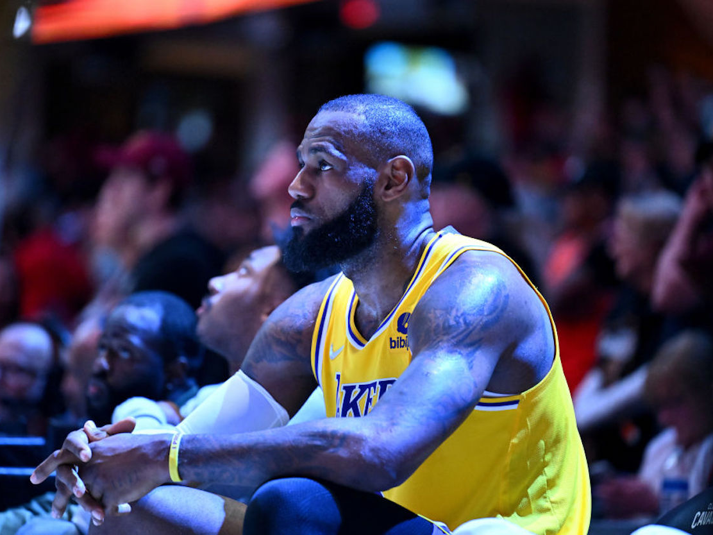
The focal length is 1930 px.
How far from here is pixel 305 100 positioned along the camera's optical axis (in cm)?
2528

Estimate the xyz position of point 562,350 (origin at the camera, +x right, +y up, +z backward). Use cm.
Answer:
(108, -43, -1012)

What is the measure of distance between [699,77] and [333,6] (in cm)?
732

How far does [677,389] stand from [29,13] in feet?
15.4

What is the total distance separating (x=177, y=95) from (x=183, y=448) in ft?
73.6

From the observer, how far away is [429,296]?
4.49 meters

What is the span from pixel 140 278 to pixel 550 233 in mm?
5318

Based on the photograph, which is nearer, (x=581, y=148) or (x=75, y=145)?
(x=581, y=148)

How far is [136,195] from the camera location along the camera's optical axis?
10.7 meters

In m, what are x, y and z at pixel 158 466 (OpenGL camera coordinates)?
(-0.44, -0.44, -4.25)

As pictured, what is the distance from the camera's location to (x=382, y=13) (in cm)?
2419

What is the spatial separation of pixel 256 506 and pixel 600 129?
11936mm

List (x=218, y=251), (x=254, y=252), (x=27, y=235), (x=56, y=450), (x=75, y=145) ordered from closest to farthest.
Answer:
(x=56, y=450) < (x=254, y=252) < (x=218, y=251) < (x=27, y=235) < (x=75, y=145)

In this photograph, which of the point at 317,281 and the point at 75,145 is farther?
the point at 75,145

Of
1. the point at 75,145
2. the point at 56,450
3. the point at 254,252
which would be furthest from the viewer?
the point at 75,145

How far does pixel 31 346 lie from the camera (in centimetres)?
792

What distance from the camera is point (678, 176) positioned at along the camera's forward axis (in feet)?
38.1

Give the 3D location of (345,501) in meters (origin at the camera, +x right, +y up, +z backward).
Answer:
(-0.02, -0.50, -4.10)

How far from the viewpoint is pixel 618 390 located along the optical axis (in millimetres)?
8728

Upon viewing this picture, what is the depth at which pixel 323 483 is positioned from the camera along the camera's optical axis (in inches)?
162

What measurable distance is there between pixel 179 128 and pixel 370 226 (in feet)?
69.7

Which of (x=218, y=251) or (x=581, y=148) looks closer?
(x=218, y=251)

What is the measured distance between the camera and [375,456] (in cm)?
398
